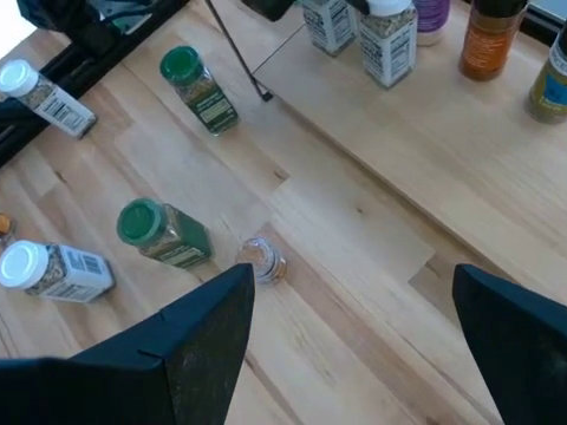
If the camera were rotated 180 degrees about its viewing axis, would the green-labelled jar at pixel (169, 237) appear to the left of the gripper?
=> no
Approaching the green-labelled jar at pixel (169, 237) to sweep it apart from the white cap at pixel (23, 261): come at it from the left or right, in camera terms?
=> left
Should someone push the white-capped jar at pixel (59, 272) rightward, as the camera sees it, to bring it within the gripper's reach?
=> yes
Should someone behind the camera, looking the same way, grab the white-capped jar at pixel (59, 272) with their right or left hand to avoid reaching across their body?
=> left
